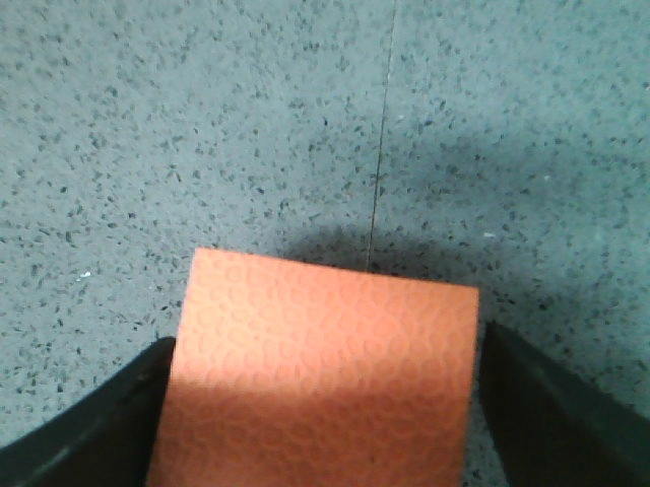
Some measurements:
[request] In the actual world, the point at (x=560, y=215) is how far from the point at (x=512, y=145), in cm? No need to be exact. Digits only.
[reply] 3
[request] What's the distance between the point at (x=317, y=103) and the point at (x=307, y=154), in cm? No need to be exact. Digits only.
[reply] 2
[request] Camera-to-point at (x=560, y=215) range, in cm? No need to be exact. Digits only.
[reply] 17
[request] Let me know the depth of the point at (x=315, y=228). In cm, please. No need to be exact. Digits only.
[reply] 17
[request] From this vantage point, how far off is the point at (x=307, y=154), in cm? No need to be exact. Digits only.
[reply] 18
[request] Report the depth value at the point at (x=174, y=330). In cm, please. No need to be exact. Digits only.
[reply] 17
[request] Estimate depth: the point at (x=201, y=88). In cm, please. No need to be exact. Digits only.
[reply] 19
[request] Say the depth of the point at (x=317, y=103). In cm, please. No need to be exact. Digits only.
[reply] 18
